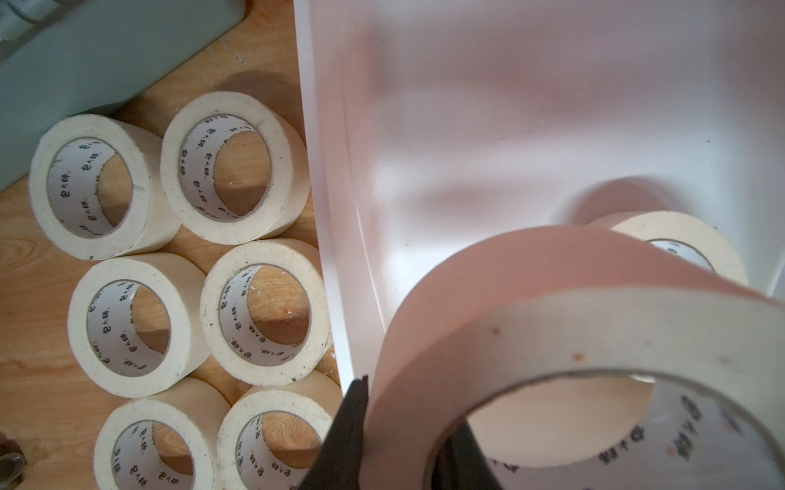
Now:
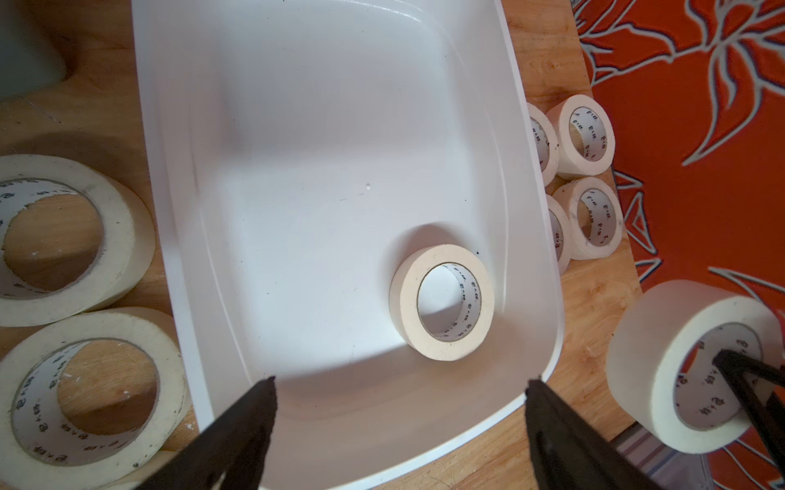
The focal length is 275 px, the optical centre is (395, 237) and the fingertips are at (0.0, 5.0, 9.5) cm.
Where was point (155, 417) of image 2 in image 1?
[308, 345]
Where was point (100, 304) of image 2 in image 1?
[270, 234]
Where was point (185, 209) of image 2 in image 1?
[333, 148]
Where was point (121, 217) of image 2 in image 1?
[283, 152]
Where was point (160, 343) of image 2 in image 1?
[312, 278]
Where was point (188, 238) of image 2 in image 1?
[336, 178]
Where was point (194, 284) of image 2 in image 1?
[339, 227]
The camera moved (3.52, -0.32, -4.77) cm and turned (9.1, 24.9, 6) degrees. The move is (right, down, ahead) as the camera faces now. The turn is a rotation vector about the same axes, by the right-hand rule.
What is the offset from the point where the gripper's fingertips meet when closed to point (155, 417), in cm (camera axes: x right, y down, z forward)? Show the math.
Match in image 1: (308, 345)
Lens distortion: small
With the camera's turn undone = (308, 345) rotated by (-9.1, -24.9, -6) degrees = (146, 463)
Parallax in y = 463 - 417 = 46 px
Pixels from centre = 463 - 237 = 226 px
Depth = (focal length * move down - pixels from centre * move ahead) / parallax = (275 * (-0.32) - 226 * (-4.77)) / 46 = (-88 - (-1078.02)) / 46 = 990.02 / 46 = 21.5 cm
Right of the camera: about -18.8 cm
Down from the camera: about 13.2 cm
Offset = (right, down, depth) - fingertips = (-18.8, 13.2, 21.5) - (0.0, 5.0, 9.5) = (-18.8, 8.2, 12.0) cm
Between the fingers? no
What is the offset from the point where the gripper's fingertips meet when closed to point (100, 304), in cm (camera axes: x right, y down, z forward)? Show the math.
Match in image 1: (270, 234)
Lens distortion: small
With the camera's turn undone = (270, 234) rotated by (-9.1, -24.9, -6) degrees = (73, 313)
Parallax in x = 73 - 100 = -27 px
Pixels from centre = 73 - 395 = -322 px
Depth = (focal length * move right - pixels from centre * move ahead) / parallax = (275 * 3.52 - (-322) * (-4.77)) / (-27) = (968 - 1535.94) / (-27) = -567.94 / (-27) = 21.0 cm
Right of the camera: about -22.7 cm
Down from the camera: about 4.9 cm
Offset = (right, down, depth) - fingertips = (-22.7, 4.9, 21.0) - (0.0, 5.0, 9.5) = (-22.7, -0.1, 11.5) cm
Between the fingers? no
